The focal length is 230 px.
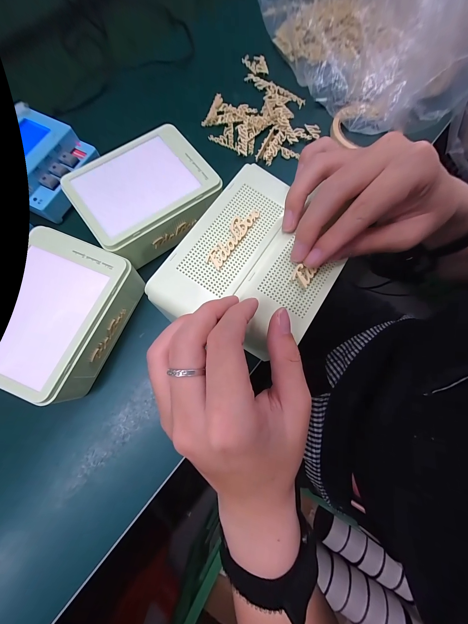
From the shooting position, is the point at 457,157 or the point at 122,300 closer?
the point at 122,300

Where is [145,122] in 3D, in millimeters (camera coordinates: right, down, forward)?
(-128, -274, 336)

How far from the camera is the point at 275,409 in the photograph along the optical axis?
0.416 ft

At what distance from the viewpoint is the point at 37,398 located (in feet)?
0.600

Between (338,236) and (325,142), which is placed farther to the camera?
(325,142)

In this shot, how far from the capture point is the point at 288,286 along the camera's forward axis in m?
0.160

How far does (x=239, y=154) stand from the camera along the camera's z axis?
313 mm

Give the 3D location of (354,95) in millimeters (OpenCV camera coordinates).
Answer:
(161, -289, 310)

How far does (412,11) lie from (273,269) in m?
0.476

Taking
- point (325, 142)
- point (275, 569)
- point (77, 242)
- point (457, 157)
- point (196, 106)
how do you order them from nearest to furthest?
point (275, 569) < point (325, 142) < point (77, 242) < point (196, 106) < point (457, 157)

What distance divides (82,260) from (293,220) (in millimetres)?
191

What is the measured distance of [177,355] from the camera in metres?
0.110

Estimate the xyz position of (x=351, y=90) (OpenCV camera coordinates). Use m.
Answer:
(0.155, -0.292, 0.306)

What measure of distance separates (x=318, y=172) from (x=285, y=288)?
0.249 ft

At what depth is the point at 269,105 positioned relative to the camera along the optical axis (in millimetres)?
333

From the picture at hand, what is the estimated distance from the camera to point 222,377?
0.326 feet

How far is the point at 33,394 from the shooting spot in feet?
0.603

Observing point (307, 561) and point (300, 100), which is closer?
point (307, 561)

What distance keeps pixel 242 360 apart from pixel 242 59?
1.629ft

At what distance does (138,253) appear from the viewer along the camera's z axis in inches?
9.72

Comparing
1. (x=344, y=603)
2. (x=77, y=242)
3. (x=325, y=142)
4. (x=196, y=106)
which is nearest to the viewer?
(x=325, y=142)

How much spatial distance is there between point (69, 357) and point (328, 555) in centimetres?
76.6

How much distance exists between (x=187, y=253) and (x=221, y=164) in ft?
0.738
